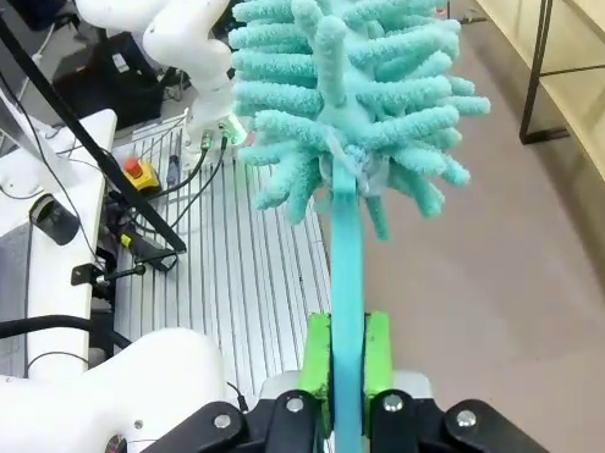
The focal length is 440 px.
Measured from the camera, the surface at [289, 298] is 85.6 cm away.
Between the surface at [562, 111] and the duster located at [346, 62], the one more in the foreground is the duster located at [346, 62].
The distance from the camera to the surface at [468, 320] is 61.0 cm.
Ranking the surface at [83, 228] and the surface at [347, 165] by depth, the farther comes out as the surface at [83, 228].
